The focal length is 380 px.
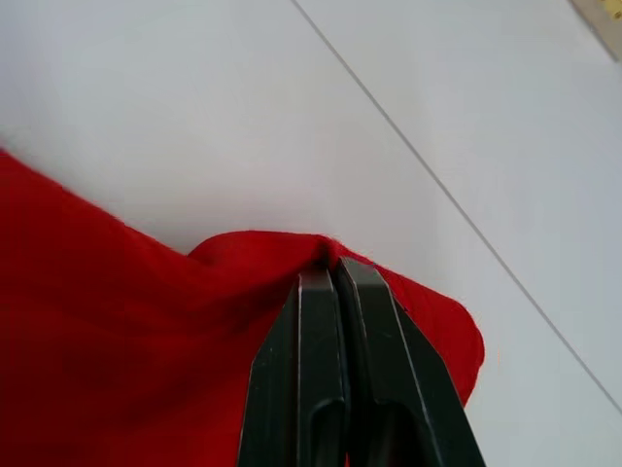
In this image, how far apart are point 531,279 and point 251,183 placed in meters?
0.175

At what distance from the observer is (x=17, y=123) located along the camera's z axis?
4.38 inches

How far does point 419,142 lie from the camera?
0.649 feet

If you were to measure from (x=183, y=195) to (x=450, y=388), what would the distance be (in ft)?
0.334

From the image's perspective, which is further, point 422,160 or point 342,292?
point 422,160

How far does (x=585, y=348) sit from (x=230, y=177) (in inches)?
9.37

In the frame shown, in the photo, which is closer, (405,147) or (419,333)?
(419,333)

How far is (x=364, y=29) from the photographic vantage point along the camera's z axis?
0.195 metres

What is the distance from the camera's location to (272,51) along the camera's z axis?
0.541 feet

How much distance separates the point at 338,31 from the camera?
7.34 inches

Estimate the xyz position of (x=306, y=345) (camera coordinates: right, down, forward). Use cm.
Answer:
(-0.1, 1.9, 6.1)

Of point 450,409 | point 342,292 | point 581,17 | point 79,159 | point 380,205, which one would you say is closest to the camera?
point 450,409

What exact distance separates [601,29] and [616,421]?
0.323 metres

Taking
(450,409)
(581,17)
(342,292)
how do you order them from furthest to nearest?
(581,17) → (342,292) → (450,409)

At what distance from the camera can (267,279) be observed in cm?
10.0

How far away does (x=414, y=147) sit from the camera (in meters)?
0.195

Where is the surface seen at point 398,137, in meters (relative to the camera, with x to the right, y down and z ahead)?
(0.045, -0.047, 0.191)

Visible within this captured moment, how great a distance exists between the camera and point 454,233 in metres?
0.196

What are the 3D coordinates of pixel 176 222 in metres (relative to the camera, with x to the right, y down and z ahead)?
(-0.043, -0.003, 0.122)

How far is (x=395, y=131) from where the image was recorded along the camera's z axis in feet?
0.626

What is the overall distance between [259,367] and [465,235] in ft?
0.549

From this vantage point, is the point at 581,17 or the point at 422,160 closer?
the point at 422,160

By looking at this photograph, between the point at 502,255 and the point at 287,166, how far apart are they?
136 mm
